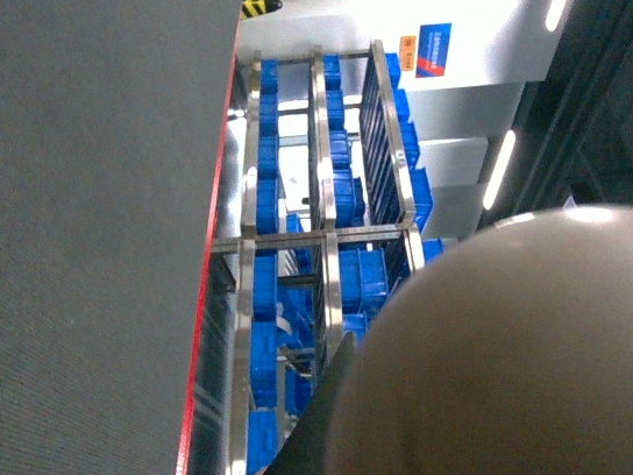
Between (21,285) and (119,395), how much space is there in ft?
0.413

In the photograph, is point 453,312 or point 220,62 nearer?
point 453,312

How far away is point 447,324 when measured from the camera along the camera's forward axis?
7.4 cm

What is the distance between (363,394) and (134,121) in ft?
1.291

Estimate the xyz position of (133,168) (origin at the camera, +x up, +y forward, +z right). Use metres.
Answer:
(0.058, 0.403, -0.154)

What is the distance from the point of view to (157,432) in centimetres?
40.1

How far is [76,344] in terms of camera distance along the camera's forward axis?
29.5 cm

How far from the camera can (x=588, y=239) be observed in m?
0.074

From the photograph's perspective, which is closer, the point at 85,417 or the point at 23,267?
the point at 23,267

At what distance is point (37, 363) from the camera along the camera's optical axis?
260mm

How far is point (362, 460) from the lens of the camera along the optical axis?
7.7 cm

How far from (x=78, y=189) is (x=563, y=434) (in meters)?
0.322

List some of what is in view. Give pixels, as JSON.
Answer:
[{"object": "shelf", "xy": [322, 238]}]

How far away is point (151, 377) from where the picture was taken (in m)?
0.398

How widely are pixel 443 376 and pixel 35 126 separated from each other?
0.288 meters

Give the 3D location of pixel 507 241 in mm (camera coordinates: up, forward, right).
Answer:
(-1, 79, 33)

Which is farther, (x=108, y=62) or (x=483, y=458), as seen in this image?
(x=108, y=62)

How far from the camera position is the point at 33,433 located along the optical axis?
0.825 feet
